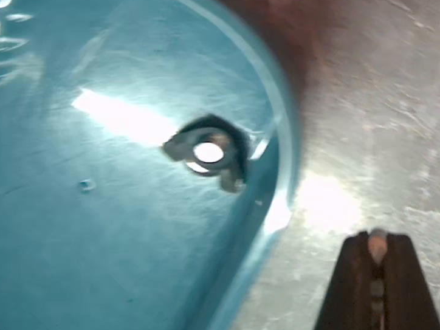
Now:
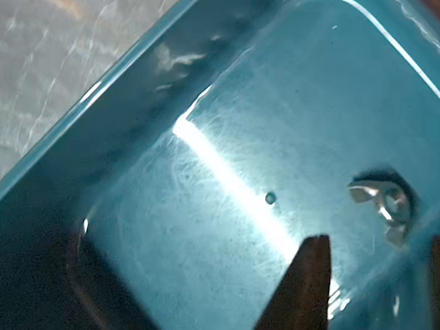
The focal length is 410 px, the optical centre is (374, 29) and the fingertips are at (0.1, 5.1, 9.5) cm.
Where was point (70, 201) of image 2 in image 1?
out of view
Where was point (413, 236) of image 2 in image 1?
[251, 173]
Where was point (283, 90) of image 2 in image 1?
[51, 71]
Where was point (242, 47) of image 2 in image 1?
out of view
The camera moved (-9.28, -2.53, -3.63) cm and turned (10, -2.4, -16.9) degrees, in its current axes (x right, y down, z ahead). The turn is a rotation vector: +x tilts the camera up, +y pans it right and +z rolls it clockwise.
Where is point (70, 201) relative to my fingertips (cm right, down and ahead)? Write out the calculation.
In image 1: out of view, so can't triangulate
Depth ≈ 21.7 cm
Right of the camera ≈ -16.2 cm
Down from the camera ≈ 8.5 cm
From the fingertips = (right, down, depth) − fingertips = (-16.2, 8.5, 21.7) − (0.1, 5.1, 9.5) = (-16.3, 3.4, 12.2) cm
Would closing now pinch that exact spot? no
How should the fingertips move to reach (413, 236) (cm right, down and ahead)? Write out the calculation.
In image 1: (251, 173)
Lens distortion: small
Corrected for the turn = (251, 173) rotated by (-10, 2.4, 16.9) degrees = (212, 212)
Shift in x = 212 − 413 = -201 px
Pixels from centre = 212 − 374 = -162 px
Depth = (focal length × move right − pixels from centre × move ahead) ÷ shift = (410 × (-9.28) − (-162) × (-3.63)) ÷ (-201) = (-3804.8 − 588.06) ÷ (-201) = -4392.86 ÷ (-201) = 21.9 cm
Right of the camera ≈ 2.1 cm
Down from the camera ≈ 10.3 cm
From the fingertips = (right, down, depth) − fingertips = (2.1, 10.3, 21.9) − (0.1, 5.1, 9.5) = (2.0, 5.2, 12.4) cm
Would closing now pinch that exact spot? no
